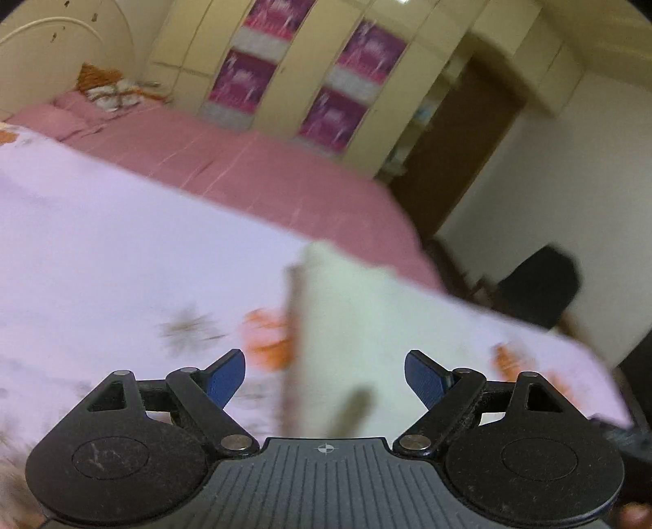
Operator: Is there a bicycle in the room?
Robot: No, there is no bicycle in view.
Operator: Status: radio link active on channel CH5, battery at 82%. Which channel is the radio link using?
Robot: The radio link is using channel CH5.
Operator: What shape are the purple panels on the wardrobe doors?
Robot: The purple panels are roughly rectangular.
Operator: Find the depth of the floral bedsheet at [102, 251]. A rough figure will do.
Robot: 21 cm
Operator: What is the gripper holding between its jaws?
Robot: Nothing, its jaws are empty
